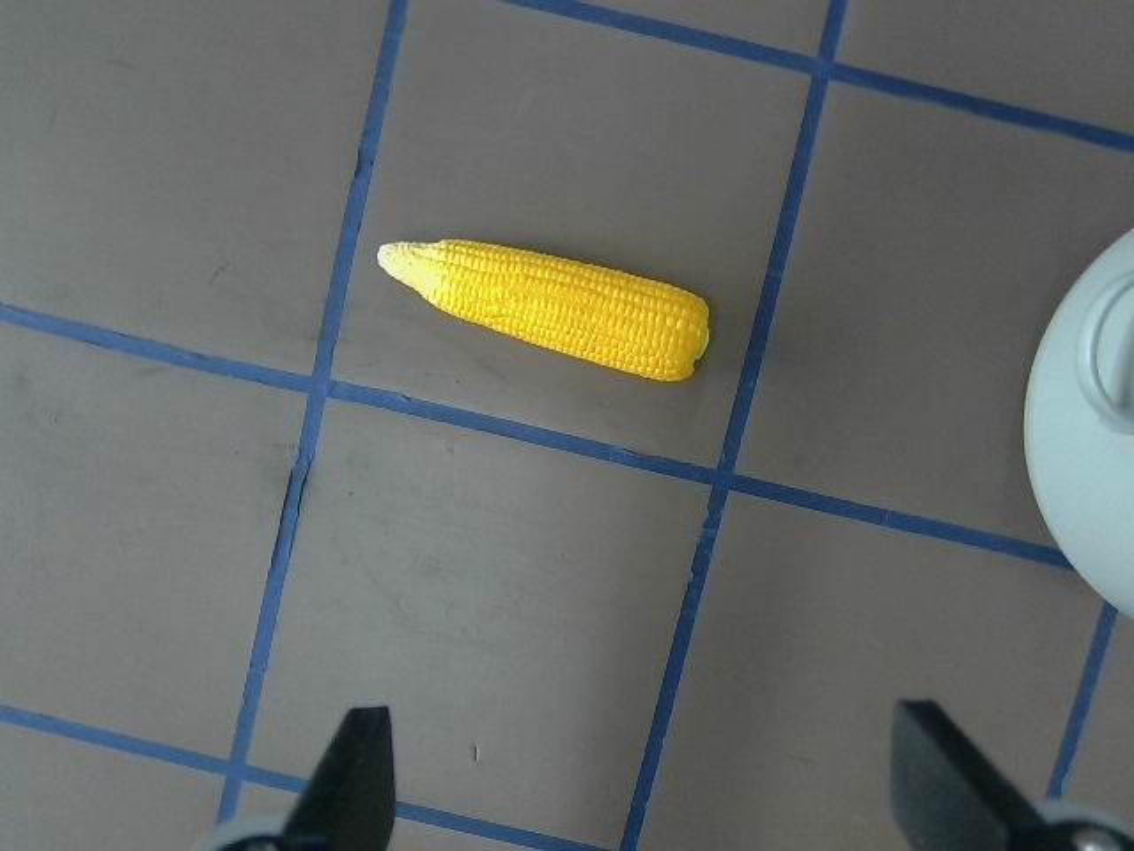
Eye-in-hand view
Figure out the length of the corn. Tell me briefly.
Around 184 mm long.

For my lab report, what is the width of the corn? Tell me briefly.
Probably around 47 mm.

For this image, determine the depth of the corn. Tell me briefly.
425 mm, roughly.

